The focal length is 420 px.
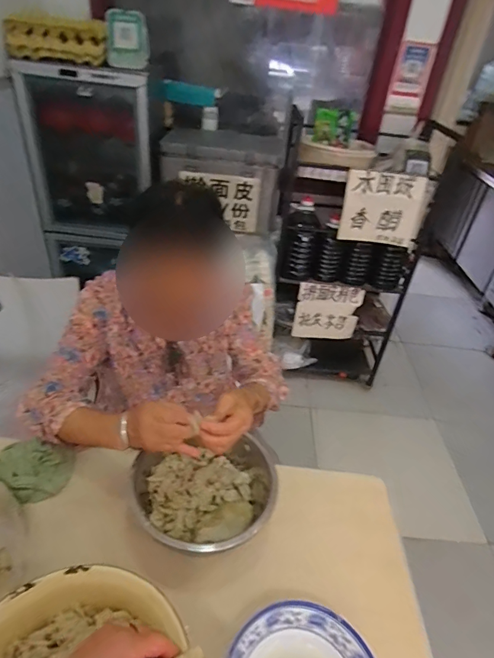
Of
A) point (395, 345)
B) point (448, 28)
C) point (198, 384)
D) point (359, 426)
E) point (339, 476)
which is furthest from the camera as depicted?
point (395, 345)

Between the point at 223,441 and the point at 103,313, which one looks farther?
the point at 103,313

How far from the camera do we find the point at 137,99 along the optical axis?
4.397 ft

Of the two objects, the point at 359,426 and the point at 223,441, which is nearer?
the point at 223,441

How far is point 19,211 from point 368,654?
5.267ft

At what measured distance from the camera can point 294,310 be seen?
6.131 feet

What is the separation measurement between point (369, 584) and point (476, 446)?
2.13 meters

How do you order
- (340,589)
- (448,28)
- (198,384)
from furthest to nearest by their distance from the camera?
(448,28), (198,384), (340,589)

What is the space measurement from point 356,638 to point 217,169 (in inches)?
54.22

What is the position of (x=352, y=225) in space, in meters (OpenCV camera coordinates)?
(0.405, -0.399, 1.594)

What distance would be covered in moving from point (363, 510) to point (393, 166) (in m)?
1.25

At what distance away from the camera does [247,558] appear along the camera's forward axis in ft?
2.20

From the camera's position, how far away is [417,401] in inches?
103.67

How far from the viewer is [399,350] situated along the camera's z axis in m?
2.66

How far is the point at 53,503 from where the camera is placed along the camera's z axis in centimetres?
71.9

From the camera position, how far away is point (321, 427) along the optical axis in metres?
1.90

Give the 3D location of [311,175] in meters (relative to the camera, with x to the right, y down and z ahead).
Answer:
(0.232, -0.555, 1.501)

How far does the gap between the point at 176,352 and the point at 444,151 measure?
4.865 ft

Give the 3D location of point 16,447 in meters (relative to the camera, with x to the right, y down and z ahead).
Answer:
(-0.410, 0.211, 0.739)

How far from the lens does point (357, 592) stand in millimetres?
650

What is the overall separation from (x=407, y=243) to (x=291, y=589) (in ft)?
4.48

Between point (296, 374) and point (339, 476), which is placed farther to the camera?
point (296, 374)

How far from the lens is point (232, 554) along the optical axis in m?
0.68
